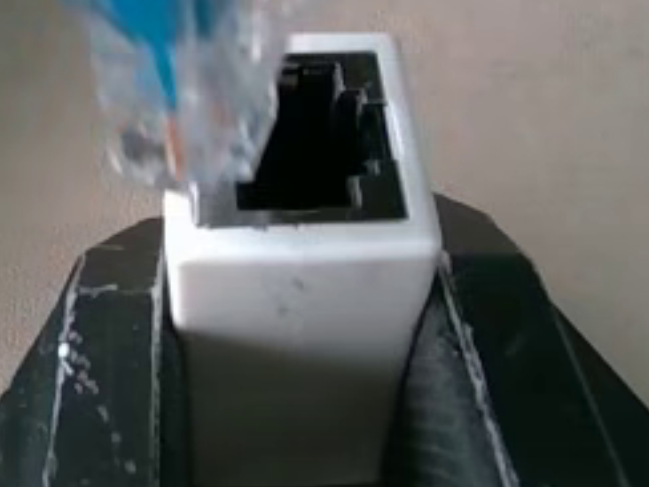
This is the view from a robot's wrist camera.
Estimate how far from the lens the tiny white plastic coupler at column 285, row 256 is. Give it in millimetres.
It's about 70 mm away.

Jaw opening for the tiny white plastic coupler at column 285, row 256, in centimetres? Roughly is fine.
The tiny white plastic coupler at column 285, row 256: about 2 cm.

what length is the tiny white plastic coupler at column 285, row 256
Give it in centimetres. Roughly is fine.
Probably 4 cm.

